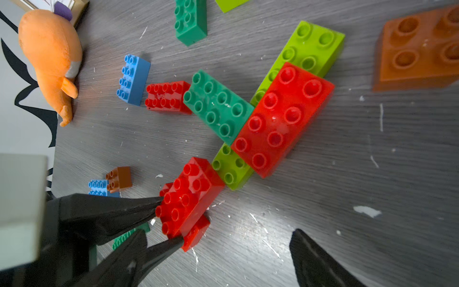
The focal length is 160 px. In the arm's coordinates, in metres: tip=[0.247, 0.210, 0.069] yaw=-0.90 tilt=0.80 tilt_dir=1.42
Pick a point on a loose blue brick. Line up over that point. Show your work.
Loose blue brick: at (132, 79)
Where the gripper would land: (260, 211)
Offset right in the image ≈ -0.181 m
Offset up in the image ≈ 0.151 m
Image right, in the arm's axes = (cos(yaw), sin(yaw)) = (cos(-0.90), sin(-0.90)) = (0.622, -0.783)
Image up, in the arm's axes = (-sin(yaw), cos(yaw)) = (0.783, 0.622)
Move = offset right × image right + offset up × image up = -0.181 × (0.622, -0.783) + 0.151 × (0.783, 0.622) = (0.006, 0.236) m
Goal = tip + move = (0.247, 0.210) + (0.006, 0.236) = (0.253, 0.446) m
Distance to move = √(0.006² + 0.236²) = 0.236 m
Already lined up (within 0.02 m)? 0.236 ≥ 0.02, so no
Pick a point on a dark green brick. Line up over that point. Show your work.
Dark green brick: at (218, 104)
Where the gripper would land: (260, 211)
Offset right in the image ≈ -0.018 m
Offset up in the image ≈ 0.083 m
Image right, in the arm's axes = (cos(yaw), sin(yaw)) = (cos(-0.90), sin(-0.90)) = (0.622, -0.783)
Image up, in the arm's axes = (-sin(yaw), cos(yaw)) = (0.783, 0.622)
Move = offset right × image right + offset up × image up = -0.018 × (0.622, -0.783) + 0.083 × (0.783, 0.622) = (0.054, 0.066) m
Goal = tip + move = (0.247, 0.210) + (0.054, 0.066) = (0.301, 0.276) m
Distance to move = √(0.054² + 0.066²) = 0.085 m
Already lined up (within 0.02 m)? 0.085 ≥ 0.02, so no
